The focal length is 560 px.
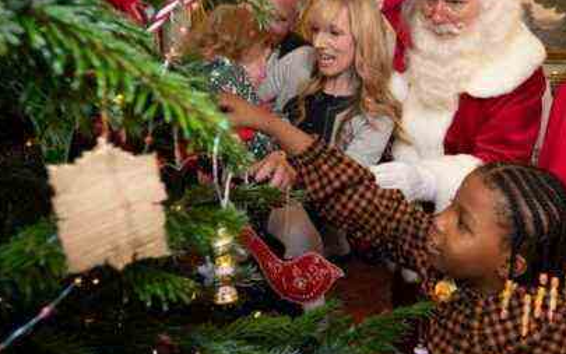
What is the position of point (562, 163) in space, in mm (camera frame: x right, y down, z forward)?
(874, -43, 1653)

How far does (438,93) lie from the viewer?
7.31 feet

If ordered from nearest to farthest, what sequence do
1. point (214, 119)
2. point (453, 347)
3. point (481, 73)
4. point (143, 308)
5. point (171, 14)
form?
point (214, 119) → point (171, 14) → point (143, 308) → point (453, 347) → point (481, 73)

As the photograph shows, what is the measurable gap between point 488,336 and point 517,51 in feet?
4.74

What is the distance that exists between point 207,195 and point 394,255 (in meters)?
0.72

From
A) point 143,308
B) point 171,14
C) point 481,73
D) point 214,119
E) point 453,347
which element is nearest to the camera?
point 214,119

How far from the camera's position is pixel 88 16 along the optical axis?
1.63 feet

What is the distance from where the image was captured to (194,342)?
728 mm

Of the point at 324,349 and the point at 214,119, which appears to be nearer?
the point at 214,119

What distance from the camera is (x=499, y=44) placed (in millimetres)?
2243

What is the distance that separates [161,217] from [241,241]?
584mm

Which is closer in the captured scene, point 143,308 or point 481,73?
point 143,308

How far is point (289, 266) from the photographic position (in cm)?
139

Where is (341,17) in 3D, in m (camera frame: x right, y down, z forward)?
(0.24, -0.64, 2.23)

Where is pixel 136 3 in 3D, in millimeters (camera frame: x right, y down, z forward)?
(-166, -201, 682)

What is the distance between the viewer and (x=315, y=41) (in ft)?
7.63

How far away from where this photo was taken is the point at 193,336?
740 mm

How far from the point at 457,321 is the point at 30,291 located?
93cm

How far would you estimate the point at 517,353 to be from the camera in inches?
43.1

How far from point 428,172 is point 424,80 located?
537 mm

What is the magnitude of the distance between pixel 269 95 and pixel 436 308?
173 centimetres

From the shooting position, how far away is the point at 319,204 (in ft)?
4.33

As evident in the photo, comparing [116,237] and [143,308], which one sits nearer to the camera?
[116,237]
